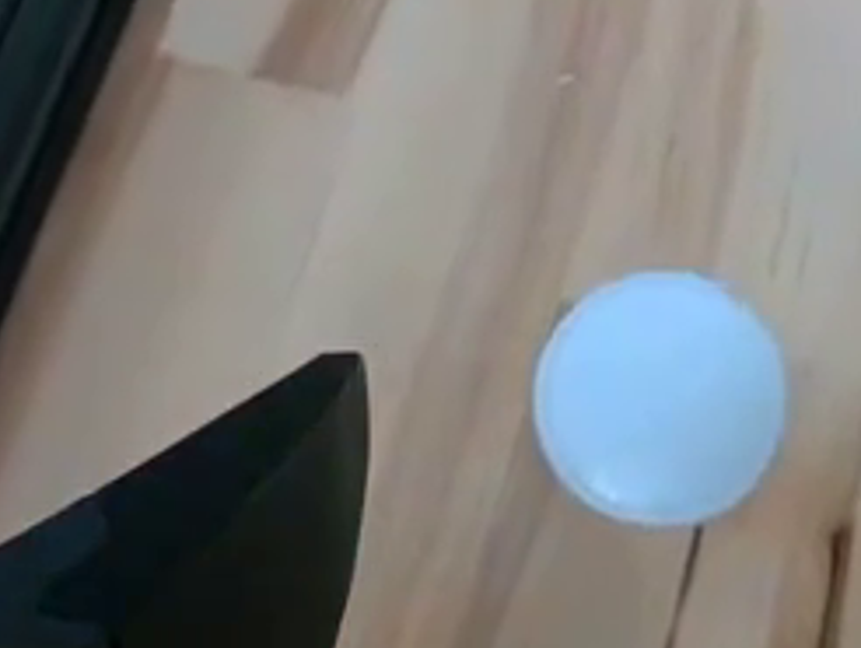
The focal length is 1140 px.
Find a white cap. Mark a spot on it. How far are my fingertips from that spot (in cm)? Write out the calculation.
Where the fingertips would meet: pixel (634, 398), depth ≈ 11.0 cm
White cap: pixel (663, 401), depth ≈ 11.3 cm
Forward = object depth − fingertip depth = 11.3 − 11.0 = 0.3 cm
Right of the fingertips ≈ 0.3 cm
Down from the fingertips ≈ 0.1 cm
Total distance = √(forward² + right² + down²) = √(0.3² + 0.3² + 0.1²) = 0.4 cm
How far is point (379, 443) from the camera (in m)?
0.180
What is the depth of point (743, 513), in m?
0.167
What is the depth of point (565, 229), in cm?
18.5
